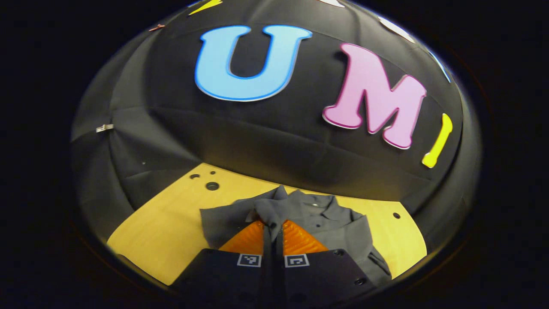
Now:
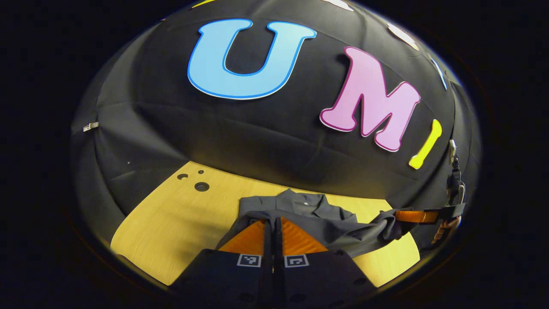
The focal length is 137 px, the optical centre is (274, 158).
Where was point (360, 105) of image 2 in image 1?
[363, 101]
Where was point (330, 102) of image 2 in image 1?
[332, 99]
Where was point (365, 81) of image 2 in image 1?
[366, 77]
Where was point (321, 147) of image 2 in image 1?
[328, 146]
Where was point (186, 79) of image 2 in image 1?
[194, 84]
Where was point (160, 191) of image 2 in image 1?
[171, 189]
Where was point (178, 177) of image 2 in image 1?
[190, 177]
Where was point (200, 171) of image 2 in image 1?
[212, 172]
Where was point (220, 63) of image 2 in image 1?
[224, 68]
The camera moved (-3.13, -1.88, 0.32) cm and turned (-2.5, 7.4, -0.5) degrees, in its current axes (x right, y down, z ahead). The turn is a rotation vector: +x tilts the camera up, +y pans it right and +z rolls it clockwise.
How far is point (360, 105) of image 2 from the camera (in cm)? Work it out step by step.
Same point in image 1: (363, 101)
Lens distortion: too large to triangulate
Depth by eye ≈ 29.3 cm
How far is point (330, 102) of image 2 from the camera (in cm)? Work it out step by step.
Same point in image 1: (332, 99)
Lens distortion: too large to triangulate
Depth by eye ≈ 30.2 cm
